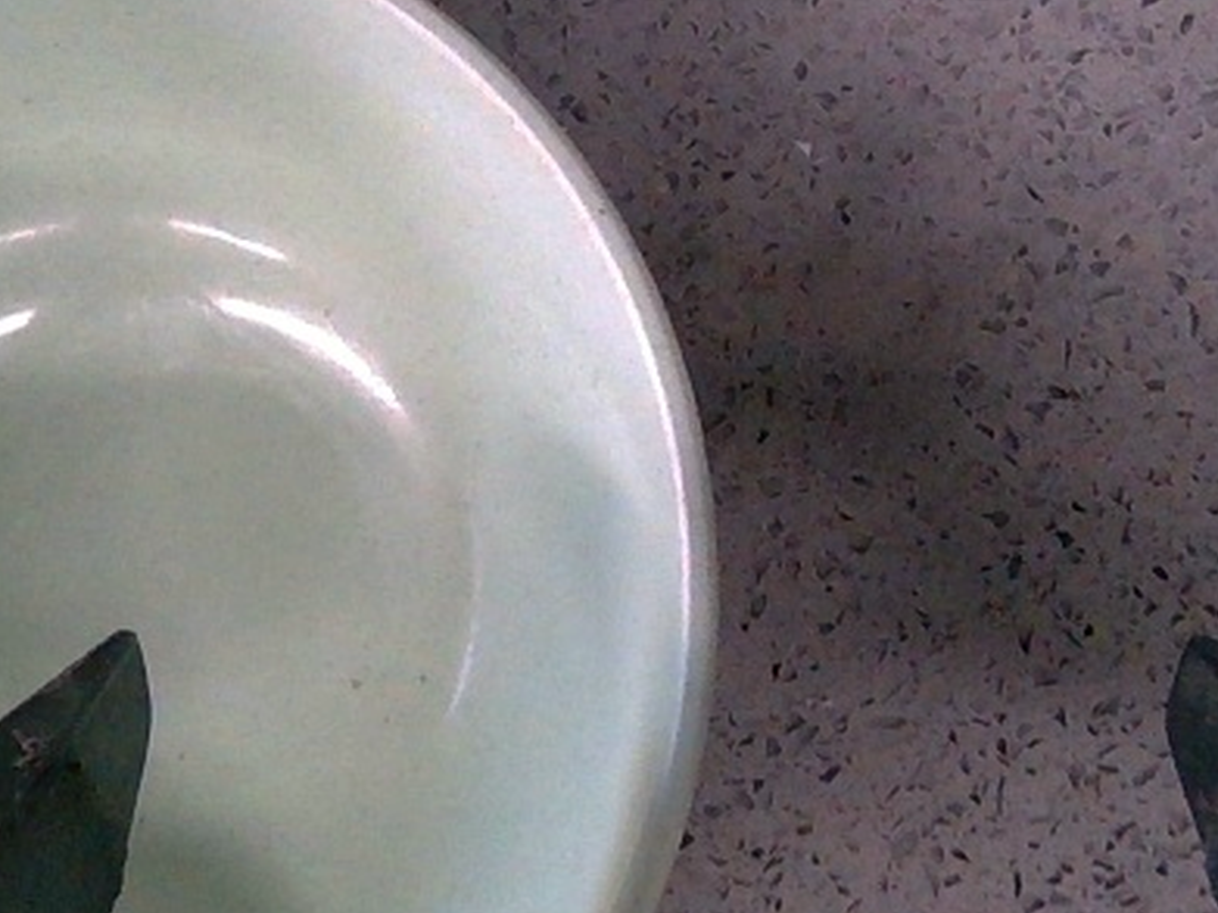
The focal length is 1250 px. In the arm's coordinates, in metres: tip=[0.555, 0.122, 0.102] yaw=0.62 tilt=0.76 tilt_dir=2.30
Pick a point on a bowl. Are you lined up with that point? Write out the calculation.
Bowl: pixel (51, 263)
Spot straight below the gripper: (631, 667)
Offset right in the picture ≈ -0.072 m
Offset up in the picture ≈ 0.048 m
Picture right, in the arm's axes = (cos(yaw), sin(yaw)) = (cos(0.62), sin(0.62)) = (0.814, 0.581)
Picture up, in the arm's axes = (-sin(yaw), cos(yaw)) = (-0.581, 0.814)
Move = offset right × picture right + offset up × picture up = -0.072 × (0.814, 0.581) + 0.048 × (-0.581, 0.814) = (-0.086, -0.003) m
Target = tip + move = (0.555, 0.122) + (-0.086, -0.003) = (0.469, 0.119) m
Distance to move = √((-0.086)² + (-0.003)²) = 0.086 m
Lined up (within 0.02 m)? 0.086 ≥ 0.02, so no
